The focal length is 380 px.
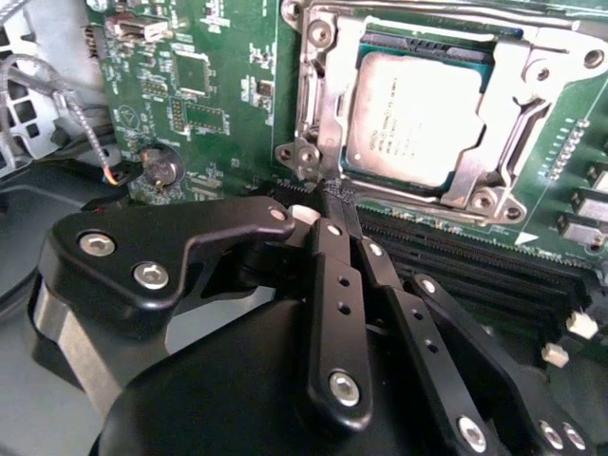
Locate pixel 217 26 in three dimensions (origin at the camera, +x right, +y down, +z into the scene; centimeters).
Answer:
(-3.3, -7.7, 14.3)

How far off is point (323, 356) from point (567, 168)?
115mm

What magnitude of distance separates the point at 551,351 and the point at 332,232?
0.357ft

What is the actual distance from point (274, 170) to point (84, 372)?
121 mm

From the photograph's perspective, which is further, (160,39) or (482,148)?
(160,39)

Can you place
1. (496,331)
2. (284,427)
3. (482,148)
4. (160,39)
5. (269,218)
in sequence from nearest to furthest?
(284,427)
(269,218)
(482,148)
(160,39)
(496,331)

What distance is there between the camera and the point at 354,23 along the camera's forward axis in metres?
0.119

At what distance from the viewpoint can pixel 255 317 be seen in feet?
0.262

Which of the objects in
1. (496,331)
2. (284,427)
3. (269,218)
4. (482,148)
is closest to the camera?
(284,427)

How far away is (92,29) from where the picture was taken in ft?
0.519

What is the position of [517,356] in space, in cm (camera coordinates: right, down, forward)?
(9.7, 5.9, 16.9)

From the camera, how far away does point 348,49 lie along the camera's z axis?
124mm

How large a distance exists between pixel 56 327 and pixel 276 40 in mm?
117

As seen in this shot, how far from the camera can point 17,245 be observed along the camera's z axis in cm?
19.8

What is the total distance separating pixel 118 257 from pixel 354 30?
0.099m

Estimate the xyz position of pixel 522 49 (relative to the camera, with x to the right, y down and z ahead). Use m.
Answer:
(0.064, -0.051, 0.108)

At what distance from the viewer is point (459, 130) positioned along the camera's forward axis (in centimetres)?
12.7

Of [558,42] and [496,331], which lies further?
[496,331]

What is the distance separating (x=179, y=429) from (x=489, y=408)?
7.5cm

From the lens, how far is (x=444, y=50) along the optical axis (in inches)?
4.65

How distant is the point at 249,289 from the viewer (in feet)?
0.363

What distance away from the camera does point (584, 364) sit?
16.9 centimetres

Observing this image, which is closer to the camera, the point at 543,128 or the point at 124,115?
the point at 543,128
